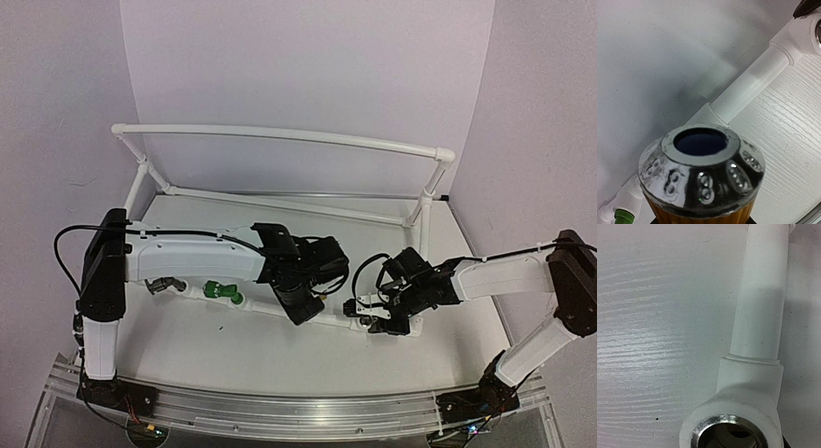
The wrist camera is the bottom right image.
> How far do the fingertips need to slide left or right to match up with the threaded metal socket located at (728, 443) (millimetres)?
left 6
